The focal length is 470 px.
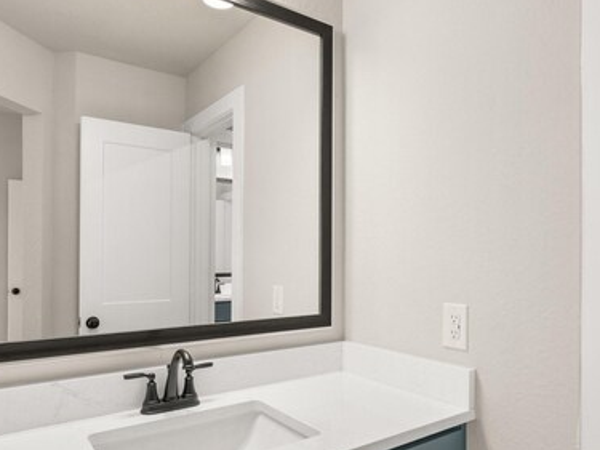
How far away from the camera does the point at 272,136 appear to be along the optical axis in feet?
5.20

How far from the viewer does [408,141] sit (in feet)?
4.61

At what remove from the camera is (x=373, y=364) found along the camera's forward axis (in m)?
1.47

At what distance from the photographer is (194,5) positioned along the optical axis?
1416 millimetres

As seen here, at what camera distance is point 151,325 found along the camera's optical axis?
4.19ft

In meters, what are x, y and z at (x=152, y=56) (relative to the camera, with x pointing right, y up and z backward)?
(-0.41, 0.47, -1.35)

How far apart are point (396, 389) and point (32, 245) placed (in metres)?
1.06

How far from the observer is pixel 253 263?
1.50m

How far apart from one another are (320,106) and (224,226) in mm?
542

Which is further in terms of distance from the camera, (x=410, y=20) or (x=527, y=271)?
(x=410, y=20)

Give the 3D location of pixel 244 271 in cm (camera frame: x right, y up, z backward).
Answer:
(-18, -15, -148)

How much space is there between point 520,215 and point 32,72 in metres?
1.24

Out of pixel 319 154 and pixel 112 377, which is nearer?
pixel 112 377

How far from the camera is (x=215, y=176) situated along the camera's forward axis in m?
1.46

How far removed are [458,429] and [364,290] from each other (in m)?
0.53

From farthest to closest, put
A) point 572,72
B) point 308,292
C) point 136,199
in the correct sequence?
1. point 308,292
2. point 136,199
3. point 572,72

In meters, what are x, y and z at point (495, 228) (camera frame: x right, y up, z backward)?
(0.49, -0.01, -1.16)

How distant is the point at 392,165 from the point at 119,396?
1.01 metres

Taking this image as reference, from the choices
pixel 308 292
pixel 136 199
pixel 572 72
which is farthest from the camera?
pixel 308 292

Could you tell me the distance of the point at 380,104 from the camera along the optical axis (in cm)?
152

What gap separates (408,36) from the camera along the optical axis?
4.68 feet

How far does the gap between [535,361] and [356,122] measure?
0.94m

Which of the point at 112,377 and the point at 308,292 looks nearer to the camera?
the point at 112,377
